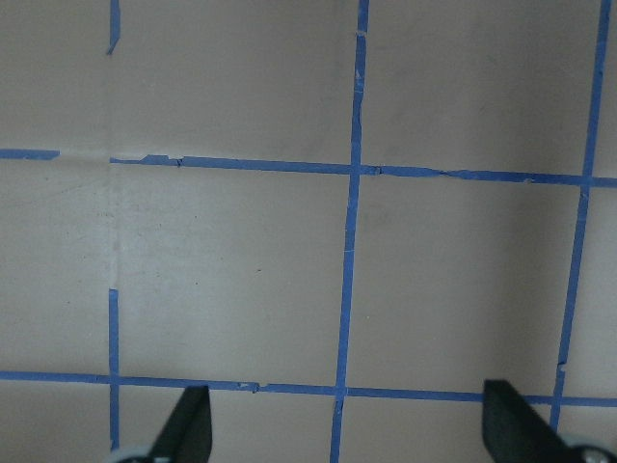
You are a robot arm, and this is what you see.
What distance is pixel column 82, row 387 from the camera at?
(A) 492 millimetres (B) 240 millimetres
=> A
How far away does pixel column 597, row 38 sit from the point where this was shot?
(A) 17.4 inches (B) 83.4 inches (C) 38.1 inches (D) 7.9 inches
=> A
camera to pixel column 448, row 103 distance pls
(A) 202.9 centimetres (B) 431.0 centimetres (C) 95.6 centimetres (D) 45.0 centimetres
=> D
